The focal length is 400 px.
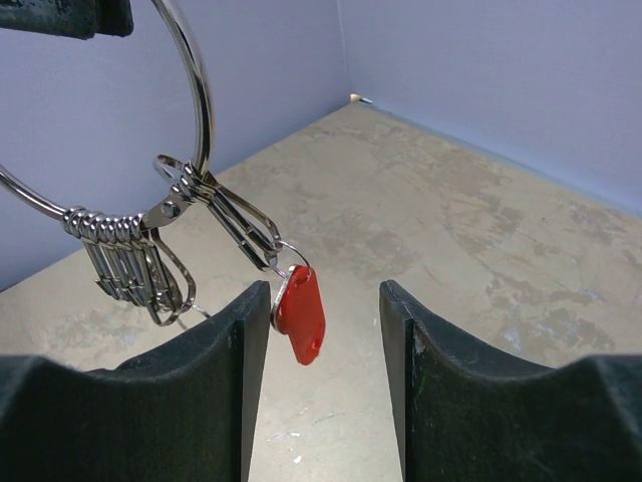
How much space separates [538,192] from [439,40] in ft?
0.928

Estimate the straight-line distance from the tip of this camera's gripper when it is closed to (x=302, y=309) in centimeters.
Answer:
1.2

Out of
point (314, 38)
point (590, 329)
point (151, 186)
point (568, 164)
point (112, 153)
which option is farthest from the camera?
point (314, 38)

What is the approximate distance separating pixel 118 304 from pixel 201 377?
51.9 centimetres

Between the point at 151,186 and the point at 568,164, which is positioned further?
the point at 151,186

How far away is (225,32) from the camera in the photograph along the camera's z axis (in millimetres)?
638

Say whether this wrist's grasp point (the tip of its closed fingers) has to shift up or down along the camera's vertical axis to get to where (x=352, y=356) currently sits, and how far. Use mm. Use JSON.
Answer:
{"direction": "down", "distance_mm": 99}

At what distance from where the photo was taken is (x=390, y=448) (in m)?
0.340

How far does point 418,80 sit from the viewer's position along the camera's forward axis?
2.259 feet

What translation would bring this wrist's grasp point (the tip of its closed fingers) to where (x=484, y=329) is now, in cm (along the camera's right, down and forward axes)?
(16.2, 7.0, 25.4)

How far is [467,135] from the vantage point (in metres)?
0.658

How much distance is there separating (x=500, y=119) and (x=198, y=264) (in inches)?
19.59

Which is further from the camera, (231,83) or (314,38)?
(314,38)

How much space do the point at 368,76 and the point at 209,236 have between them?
18.28 inches

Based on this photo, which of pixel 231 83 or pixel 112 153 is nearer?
pixel 112 153

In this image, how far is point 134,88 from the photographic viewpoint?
59.4 centimetres

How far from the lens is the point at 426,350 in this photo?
83 millimetres

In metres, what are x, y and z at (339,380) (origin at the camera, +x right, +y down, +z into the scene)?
(0.012, 0.133, 0.393)

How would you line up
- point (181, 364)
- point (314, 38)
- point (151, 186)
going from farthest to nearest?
point (314, 38) > point (151, 186) > point (181, 364)

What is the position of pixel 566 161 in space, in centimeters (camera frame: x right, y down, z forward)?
(33.6, -12.0, 54.8)

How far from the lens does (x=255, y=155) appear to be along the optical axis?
727 mm

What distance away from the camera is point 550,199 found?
51.7 centimetres

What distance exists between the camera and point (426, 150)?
64.6cm

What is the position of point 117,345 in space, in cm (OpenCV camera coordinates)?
(-25.3, 12.0, 47.1)

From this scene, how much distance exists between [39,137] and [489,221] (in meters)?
0.629

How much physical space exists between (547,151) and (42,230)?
765mm

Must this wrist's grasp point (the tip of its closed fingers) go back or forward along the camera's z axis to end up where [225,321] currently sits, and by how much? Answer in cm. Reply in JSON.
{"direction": "back", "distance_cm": 4.9}
